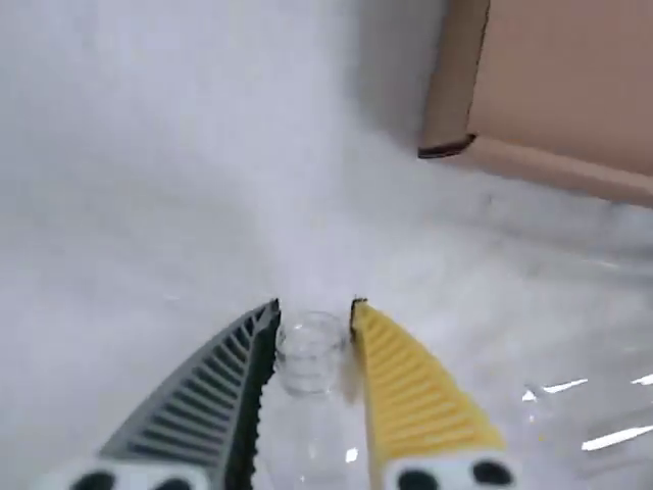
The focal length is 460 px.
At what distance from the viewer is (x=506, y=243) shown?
17.8 centimetres

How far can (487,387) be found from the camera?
0.610 feet

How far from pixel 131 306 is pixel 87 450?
61 mm

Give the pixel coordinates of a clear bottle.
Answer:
(308, 360)

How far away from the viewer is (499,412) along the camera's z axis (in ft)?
0.616

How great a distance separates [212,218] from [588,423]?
6.81 inches

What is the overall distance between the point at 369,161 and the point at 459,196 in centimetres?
3.7

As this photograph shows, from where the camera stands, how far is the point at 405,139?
0.169 m

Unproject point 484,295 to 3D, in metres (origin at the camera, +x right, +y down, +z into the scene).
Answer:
(0.061, 0.018, 0.180)

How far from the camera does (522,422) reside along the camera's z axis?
18.9cm

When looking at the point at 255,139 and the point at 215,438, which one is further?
the point at 255,139

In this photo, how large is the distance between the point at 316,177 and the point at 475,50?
0.069m

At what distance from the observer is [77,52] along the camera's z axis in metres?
0.158

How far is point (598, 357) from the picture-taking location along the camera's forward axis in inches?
7.38

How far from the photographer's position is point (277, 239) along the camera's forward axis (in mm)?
172

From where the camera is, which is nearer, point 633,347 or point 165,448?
point 165,448

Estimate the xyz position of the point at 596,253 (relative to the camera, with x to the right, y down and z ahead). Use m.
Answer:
(0.105, 0.002, 0.181)

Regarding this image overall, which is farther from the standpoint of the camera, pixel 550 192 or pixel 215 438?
pixel 550 192
